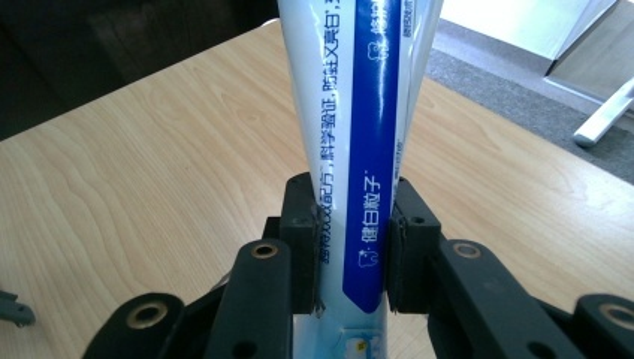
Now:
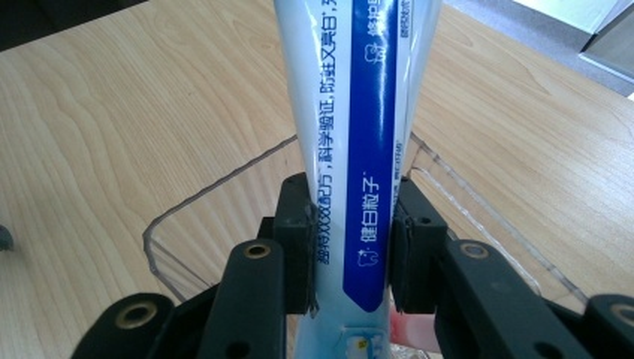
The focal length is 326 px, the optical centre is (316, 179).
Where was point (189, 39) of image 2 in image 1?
[183, 114]
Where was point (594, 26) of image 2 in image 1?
[554, 52]
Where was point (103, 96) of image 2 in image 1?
[109, 175]
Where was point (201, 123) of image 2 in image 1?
[198, 196]
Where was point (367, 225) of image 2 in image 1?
moved
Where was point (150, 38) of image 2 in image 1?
[147, 115]
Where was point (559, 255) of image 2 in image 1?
hidden
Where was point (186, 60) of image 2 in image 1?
[181, 135]
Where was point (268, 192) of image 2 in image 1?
hidden
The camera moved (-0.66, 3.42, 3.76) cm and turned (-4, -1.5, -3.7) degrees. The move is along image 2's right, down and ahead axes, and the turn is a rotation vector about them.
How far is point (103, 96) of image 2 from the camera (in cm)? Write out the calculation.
In image 1: (109, 175)
Lens distortion: small
With the camera's turn undone = (109, 175) rotated by (4, 1.5, 3.7) degrees = (121, 139)
Parallax in y = 139 − 96 = 43 px
Pixels from centre = 139 − 179 = -40 px
Depth = (focal length × move down − pixels from centre × move ahead) / parallax = (326 × 3.42 − (-40) × 3.76) / 43 = (1114.92 − (-150.4)) / 43 = 1265.32 / 43 = 29.4 cm
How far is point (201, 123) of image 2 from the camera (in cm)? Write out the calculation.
In image 1: (198, 196)
Lens distortion: small
With the camera's turn undone = (198, 196) rotated by (4, 1.5, 3.7) degrees = (207, 166)
Parallax in y = 166 − 123 = 43 px
Pixels from centre = 166 − 179 = -13 px
Depth = (focal length × move down − pixels from centre × move ahead) / parallax = (326 × 3.42 − (-13) × 3.76) / 43 = (1114.92 − (-48.88)) / 43 = 1163.8 / 43 = 27.1 cm
